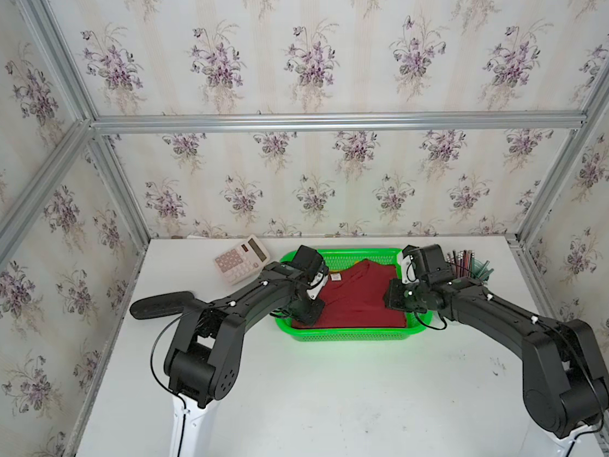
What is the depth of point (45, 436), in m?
0.831
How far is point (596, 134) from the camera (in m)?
0.966
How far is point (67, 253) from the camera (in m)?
0.921
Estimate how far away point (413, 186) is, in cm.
115.5
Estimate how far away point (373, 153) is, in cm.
107.6
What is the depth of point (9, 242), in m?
0.690
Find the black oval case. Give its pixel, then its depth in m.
(157, 305), 1.032 m
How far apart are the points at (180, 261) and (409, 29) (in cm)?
83.5
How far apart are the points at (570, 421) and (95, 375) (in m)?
1.007
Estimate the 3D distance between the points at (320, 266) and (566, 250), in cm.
69.2
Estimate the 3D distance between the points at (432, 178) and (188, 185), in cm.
69.3
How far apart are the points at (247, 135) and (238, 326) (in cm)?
64.2
